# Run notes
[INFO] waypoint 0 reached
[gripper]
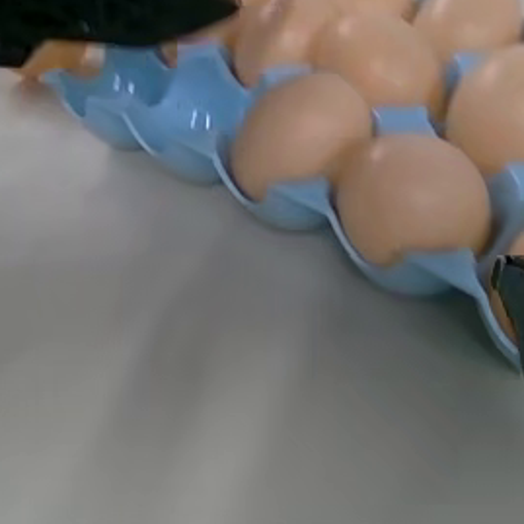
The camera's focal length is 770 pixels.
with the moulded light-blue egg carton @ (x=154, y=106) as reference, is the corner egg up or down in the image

Down

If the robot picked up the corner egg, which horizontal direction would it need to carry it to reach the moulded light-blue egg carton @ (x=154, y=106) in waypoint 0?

Left

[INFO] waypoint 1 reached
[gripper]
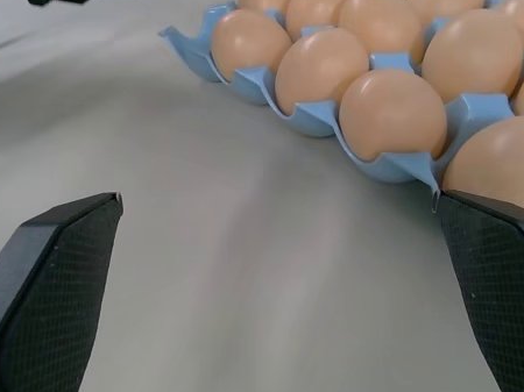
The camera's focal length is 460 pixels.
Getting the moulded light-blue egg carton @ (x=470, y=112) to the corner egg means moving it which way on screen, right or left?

Left

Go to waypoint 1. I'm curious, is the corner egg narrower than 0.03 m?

No

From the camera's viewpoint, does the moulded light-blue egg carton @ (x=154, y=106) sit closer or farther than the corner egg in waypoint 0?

Farther

